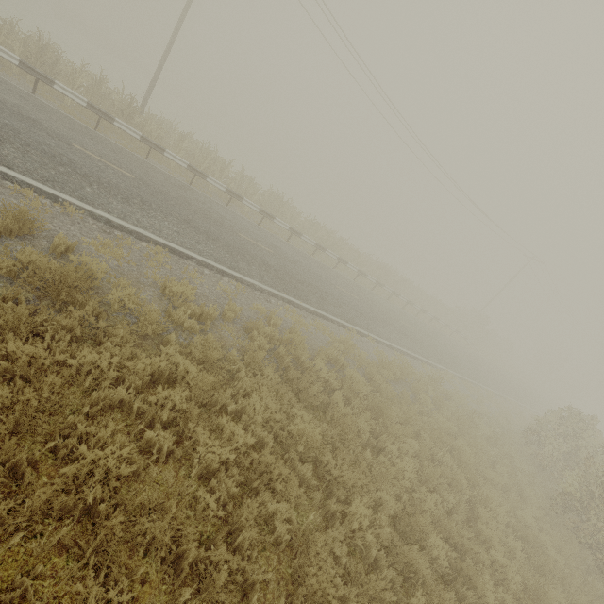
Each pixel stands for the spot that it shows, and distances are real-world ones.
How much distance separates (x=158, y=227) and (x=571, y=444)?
1834 cm

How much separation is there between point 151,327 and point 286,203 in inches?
624

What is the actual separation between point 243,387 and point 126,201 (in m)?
6.61

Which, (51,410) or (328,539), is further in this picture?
(328,539)

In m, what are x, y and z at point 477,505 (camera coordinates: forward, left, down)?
(7.24, -4.20, 4.88)

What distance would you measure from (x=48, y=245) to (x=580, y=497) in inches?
636

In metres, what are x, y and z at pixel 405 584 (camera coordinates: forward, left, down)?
(4.85, -1.66, 4.54)

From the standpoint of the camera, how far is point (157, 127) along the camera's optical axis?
14625 mm

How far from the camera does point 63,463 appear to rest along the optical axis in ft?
11.1

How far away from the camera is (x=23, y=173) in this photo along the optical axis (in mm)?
6676

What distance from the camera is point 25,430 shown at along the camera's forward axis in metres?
3.30

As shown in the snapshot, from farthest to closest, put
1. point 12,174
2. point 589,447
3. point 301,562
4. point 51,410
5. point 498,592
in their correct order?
point 589,447, point 12,174, point 498,592, point 301,562, point 51,410

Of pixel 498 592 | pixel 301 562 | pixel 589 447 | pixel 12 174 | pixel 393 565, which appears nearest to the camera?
pixel 301 562

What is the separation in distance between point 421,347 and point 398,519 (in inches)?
493

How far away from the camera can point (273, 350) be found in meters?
7.61

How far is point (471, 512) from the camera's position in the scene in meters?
7.18

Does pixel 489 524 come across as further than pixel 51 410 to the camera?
Yes

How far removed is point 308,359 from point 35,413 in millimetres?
5363
